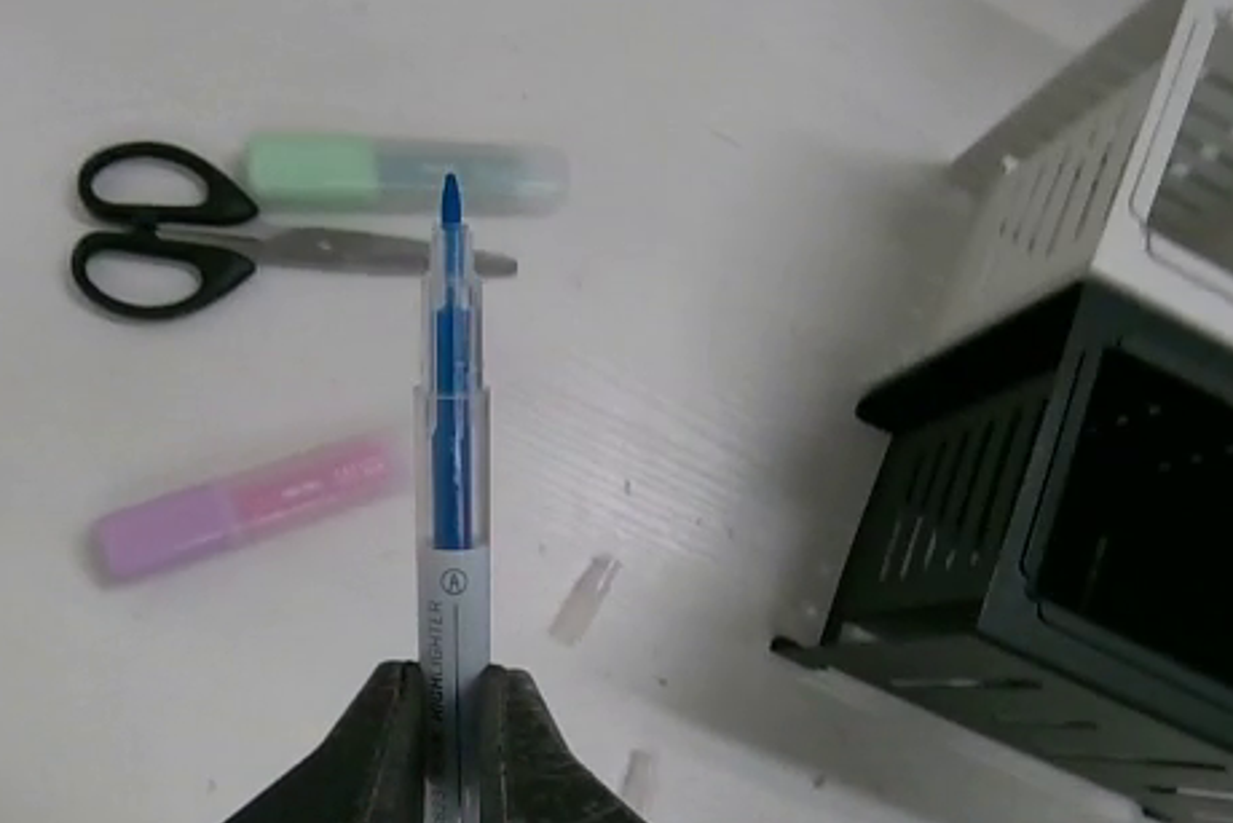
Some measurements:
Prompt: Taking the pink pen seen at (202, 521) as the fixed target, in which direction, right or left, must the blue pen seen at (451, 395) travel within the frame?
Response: left

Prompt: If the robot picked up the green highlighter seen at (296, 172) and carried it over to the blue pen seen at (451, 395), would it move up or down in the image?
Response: down

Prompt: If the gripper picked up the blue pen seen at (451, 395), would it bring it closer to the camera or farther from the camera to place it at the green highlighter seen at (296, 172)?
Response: farther

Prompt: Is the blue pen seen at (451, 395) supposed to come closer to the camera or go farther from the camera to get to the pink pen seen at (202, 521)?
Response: farther

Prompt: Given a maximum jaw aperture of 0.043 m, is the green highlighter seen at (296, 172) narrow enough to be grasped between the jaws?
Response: yes

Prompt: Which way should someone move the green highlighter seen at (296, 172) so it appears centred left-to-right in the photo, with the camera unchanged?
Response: right

